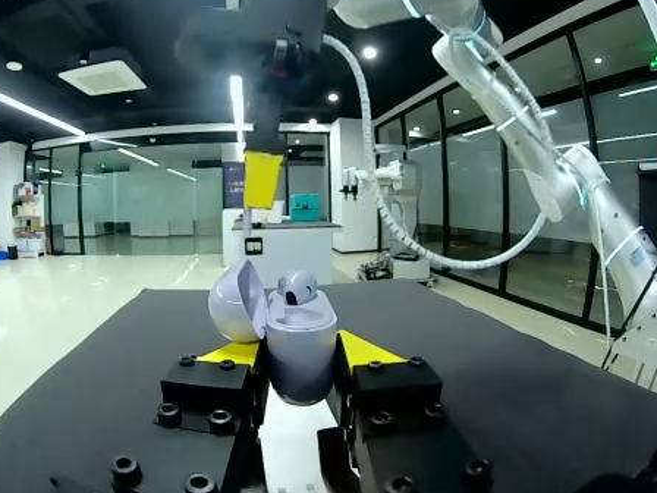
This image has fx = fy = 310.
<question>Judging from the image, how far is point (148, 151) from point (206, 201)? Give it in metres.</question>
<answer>1.388</answer>
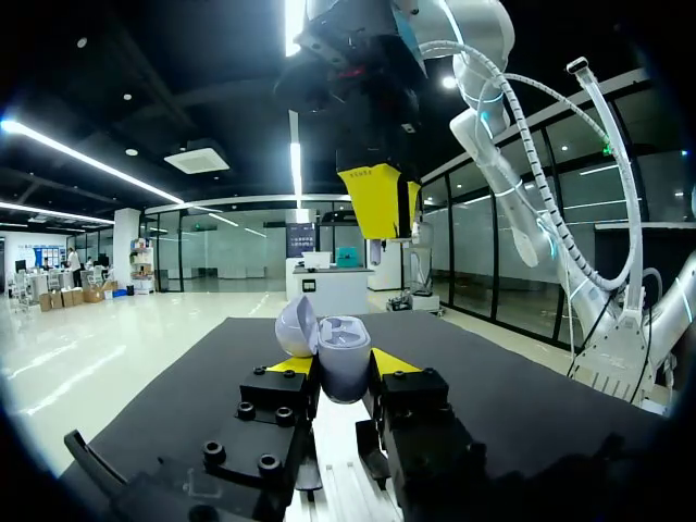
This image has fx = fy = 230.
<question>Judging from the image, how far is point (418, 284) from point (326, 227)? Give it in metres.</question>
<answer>2.532</answer>
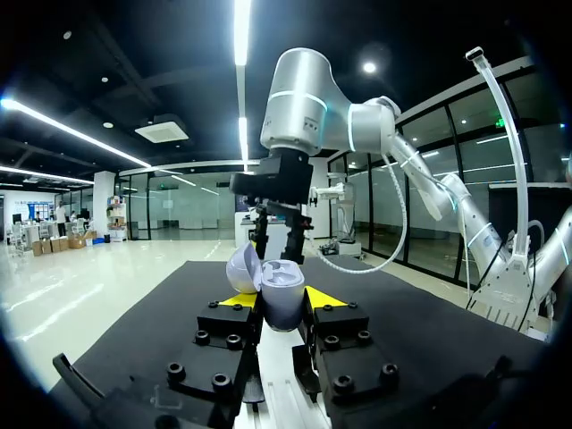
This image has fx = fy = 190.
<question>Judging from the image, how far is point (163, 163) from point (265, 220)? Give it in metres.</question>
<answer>5.693</answer>
